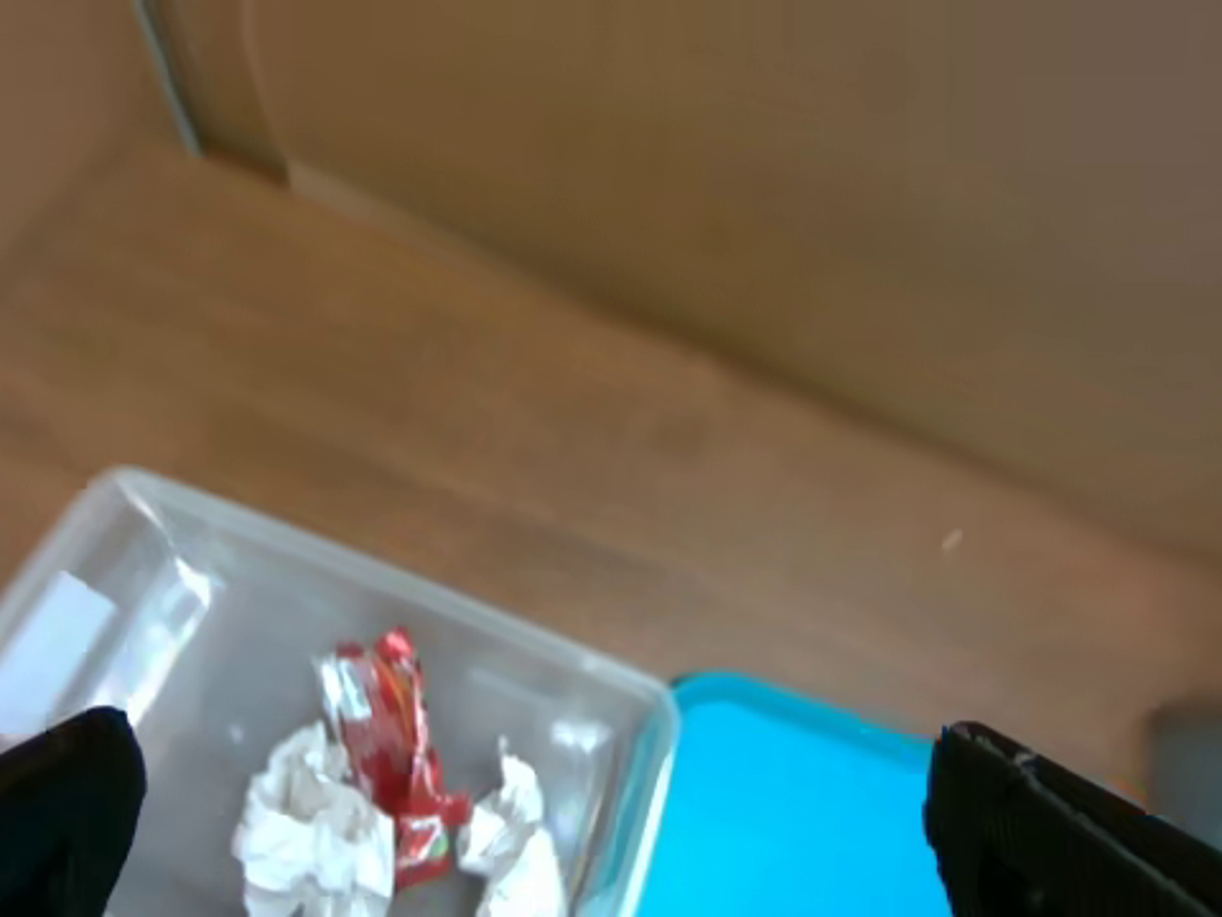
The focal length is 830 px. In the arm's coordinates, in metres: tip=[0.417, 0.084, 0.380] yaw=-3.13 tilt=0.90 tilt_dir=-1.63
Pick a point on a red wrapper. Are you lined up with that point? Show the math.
Red wrapper: pixel (372, 686)
Going straight down, the gripper lands at: (470, 826)
Offset right in the picture ≈ -0.056 m
Offset up in the picture ≈ 0.070 m
Picture right, in the arm's axes = (cos(yaw), sin(yaw)) = (cos(-3.13), sin(-3.13)) = (-1.000, -0.012)
Picture up, in the arm's axes = (-sin(yaw), cos(yaw)) = (0.012, -1.000)
Move = offset right × picture right + offset up × picture up = -0.056 × (-1.000, -0.012) + 0.070 × (0.012, -1.000) = (0.057, -0.069) m
Goal = tip + move = (0.417, 0.084) + (0.057, -0.069) = (0.474, 0.015) m
Distance to move = √(0.057² + (-0.069)²) = 0.089 m
Lined up (within 0.02 m)? 0.089 ≥ 0.02, so no
